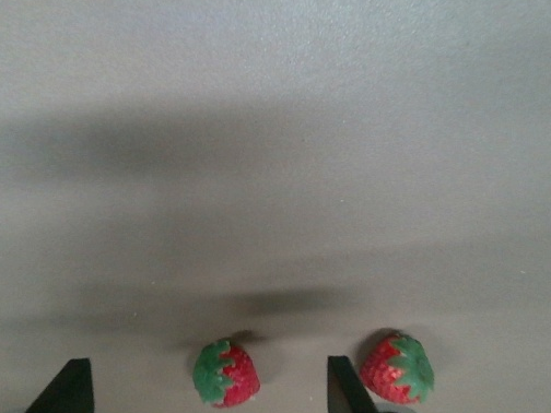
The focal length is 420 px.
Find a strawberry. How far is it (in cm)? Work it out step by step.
Position in the image: (397, 373)
Edges: (383, 397), (419, 343)
Size in the image = √((419 − 383)² + (397 − 343)²) = 65 px
Physical size ≈ 3.0 cm
Depth = focal length × physical size ÷ size in the image = 420 × 3.0 ÷ 65 = 19.4 cm
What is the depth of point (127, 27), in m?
0.167
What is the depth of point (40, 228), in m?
0.197
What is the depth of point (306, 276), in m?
0.201
